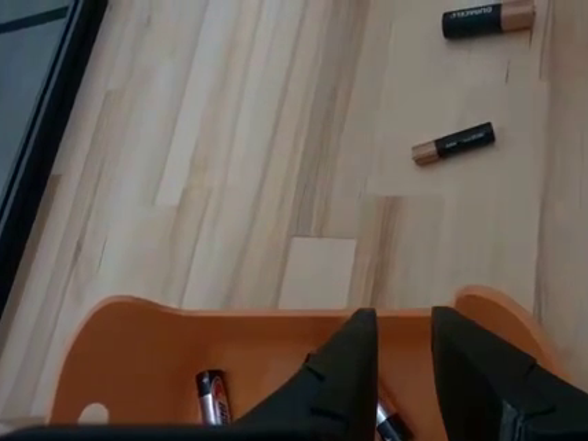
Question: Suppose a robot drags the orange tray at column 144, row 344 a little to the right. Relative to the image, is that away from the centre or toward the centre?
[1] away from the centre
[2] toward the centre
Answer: 2

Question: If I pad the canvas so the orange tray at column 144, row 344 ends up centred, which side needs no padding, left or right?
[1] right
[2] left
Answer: 1

